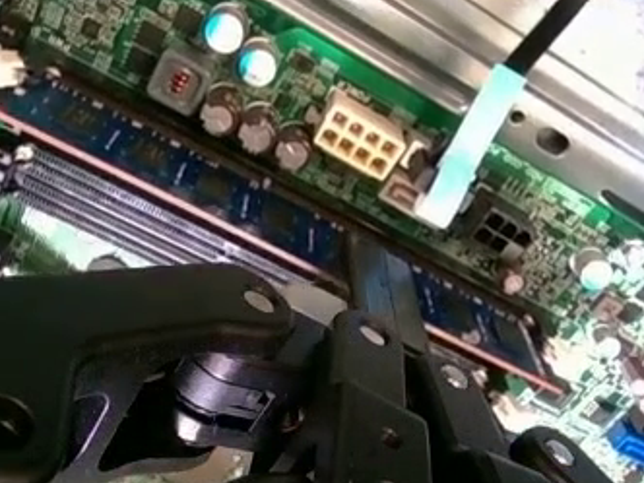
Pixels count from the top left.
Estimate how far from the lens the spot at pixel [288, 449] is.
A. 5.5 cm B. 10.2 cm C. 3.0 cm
B
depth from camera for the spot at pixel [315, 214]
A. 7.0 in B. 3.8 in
A
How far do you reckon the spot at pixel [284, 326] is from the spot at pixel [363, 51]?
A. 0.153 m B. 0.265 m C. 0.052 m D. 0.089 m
D
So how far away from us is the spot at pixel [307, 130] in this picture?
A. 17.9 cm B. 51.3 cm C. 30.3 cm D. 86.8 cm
A
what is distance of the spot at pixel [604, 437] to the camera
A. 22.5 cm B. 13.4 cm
A
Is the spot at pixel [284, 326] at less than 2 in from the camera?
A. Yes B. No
B
